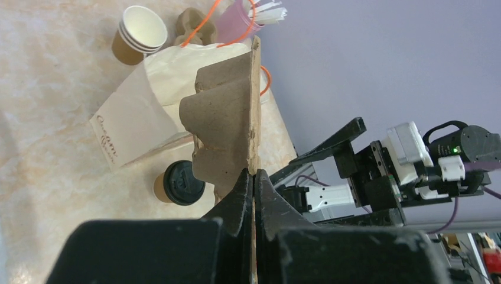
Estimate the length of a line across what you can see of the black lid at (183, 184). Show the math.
Actual span ≈ 8.5 cm
Edges: (170, 165), (194, 201)
Span in the image = √((194 - 170)² + (201 - 165)²) = 43 px
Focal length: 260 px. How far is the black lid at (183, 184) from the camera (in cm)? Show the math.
Depth = focal length · actual span / span in the image = 260 · 8.5 / 43 = 51.4 cm
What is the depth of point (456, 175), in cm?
29.3
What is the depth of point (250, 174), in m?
0.132
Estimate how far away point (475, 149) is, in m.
0.289
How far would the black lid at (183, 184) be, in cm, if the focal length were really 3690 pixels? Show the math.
Depth = focal length · actual span / span in the image = 3690 · 8.5 / 43 = 729.4 cm
